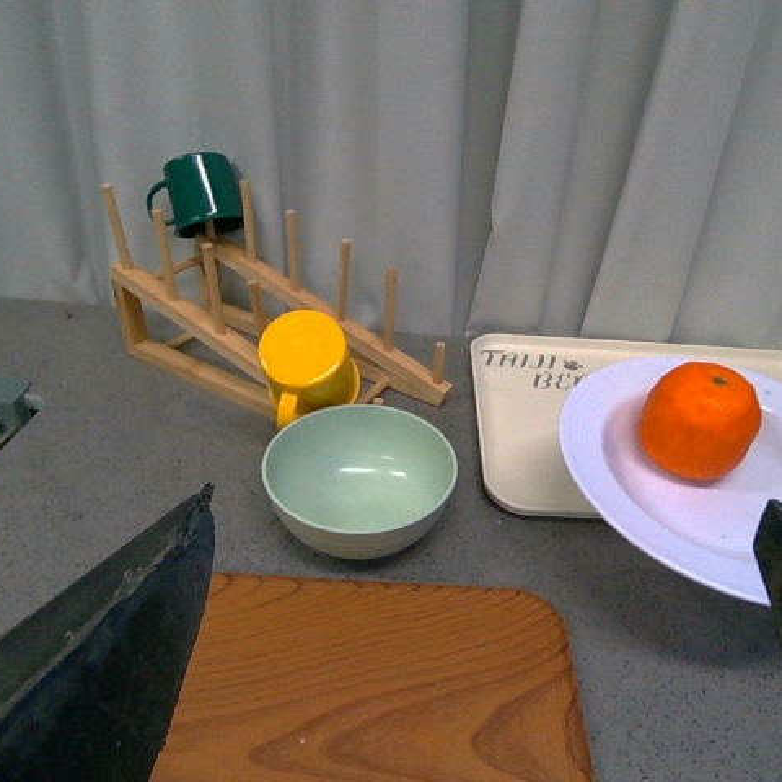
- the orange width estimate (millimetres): 76
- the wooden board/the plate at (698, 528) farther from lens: plate
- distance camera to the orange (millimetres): 437
